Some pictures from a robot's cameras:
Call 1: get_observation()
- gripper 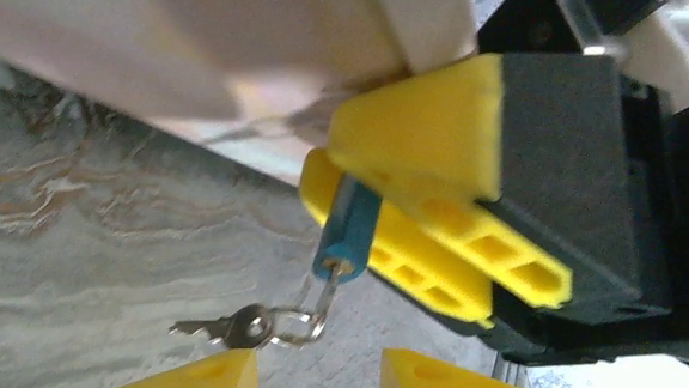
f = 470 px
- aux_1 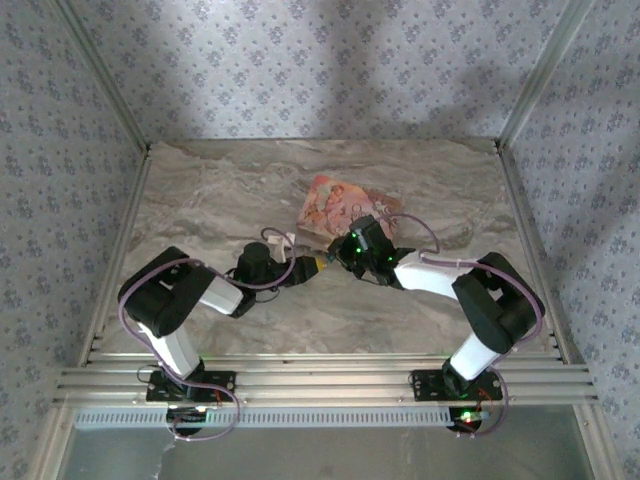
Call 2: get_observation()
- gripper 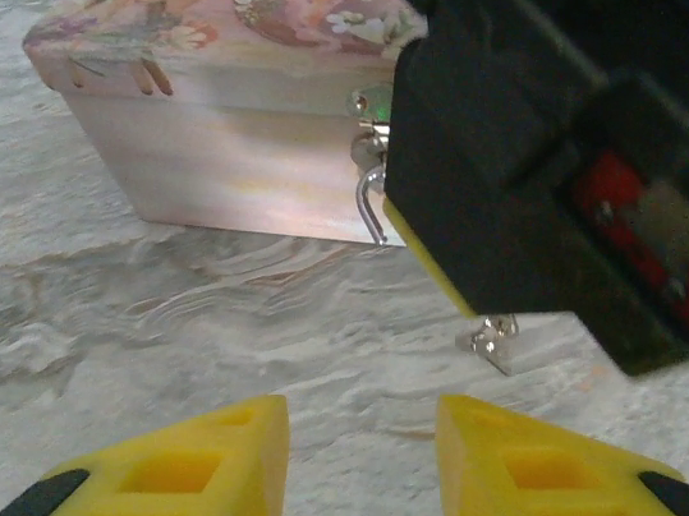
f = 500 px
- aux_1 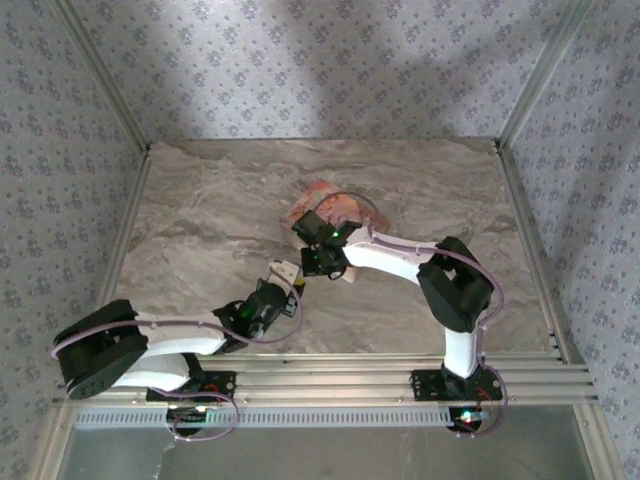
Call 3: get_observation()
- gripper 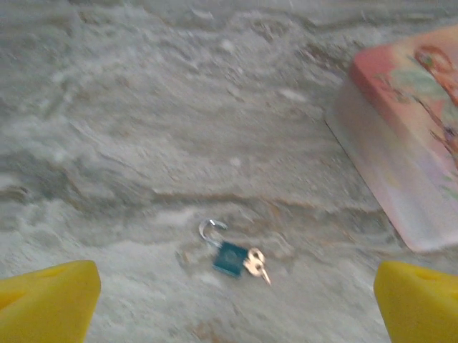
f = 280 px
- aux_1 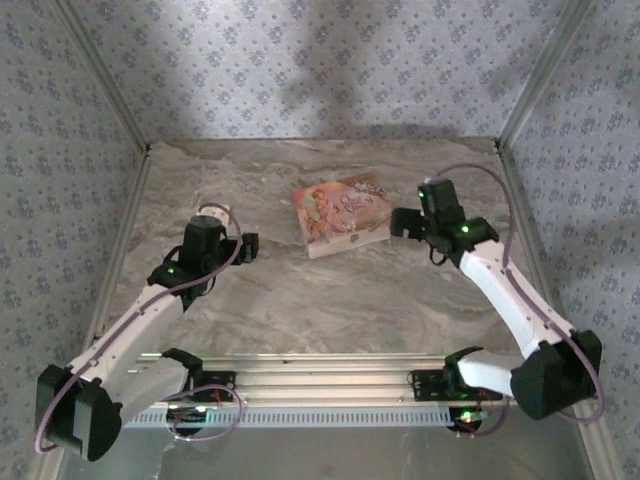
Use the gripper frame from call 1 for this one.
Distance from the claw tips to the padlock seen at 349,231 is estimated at three centimetres.
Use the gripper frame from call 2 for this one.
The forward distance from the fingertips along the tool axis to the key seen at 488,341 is eight centimetres.
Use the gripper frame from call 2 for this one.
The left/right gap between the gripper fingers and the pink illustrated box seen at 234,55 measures four centimetres left.
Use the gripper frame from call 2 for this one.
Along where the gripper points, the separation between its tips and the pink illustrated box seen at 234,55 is nine centimetres.
